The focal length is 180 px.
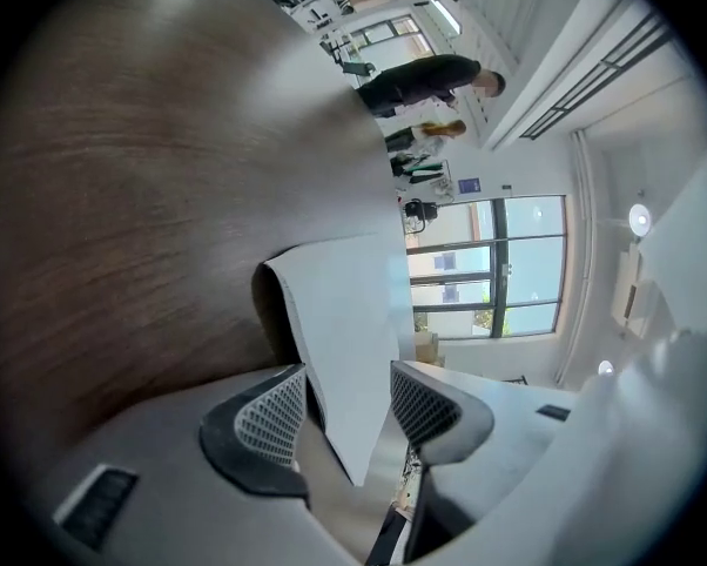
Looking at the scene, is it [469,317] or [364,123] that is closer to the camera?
[364,123]

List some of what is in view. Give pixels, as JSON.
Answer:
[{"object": "lifted notebook page", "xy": [339, 319]}]

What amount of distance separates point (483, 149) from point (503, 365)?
17.035ft

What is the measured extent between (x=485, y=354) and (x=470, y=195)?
385.7 centimetres

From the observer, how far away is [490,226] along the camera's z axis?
10.731 ft

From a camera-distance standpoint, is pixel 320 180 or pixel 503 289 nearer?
pixel 320 180

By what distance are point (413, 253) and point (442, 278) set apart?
94.9 cm

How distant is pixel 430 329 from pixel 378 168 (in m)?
4.901

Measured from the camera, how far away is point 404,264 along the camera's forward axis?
0.560m

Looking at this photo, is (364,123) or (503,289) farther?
(503,289)

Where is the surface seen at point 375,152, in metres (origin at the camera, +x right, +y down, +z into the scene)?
(0.058, -0.336, 0.389)

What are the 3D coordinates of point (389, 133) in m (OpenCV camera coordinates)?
(0.734, -2.972, 2.843)

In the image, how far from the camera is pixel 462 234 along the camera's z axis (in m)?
3.567

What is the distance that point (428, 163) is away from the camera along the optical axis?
281.8 centimetres

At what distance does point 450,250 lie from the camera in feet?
12.485

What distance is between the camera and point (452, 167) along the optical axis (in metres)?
2.914

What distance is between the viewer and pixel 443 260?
12.956 feet

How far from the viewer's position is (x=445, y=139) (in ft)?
5.411
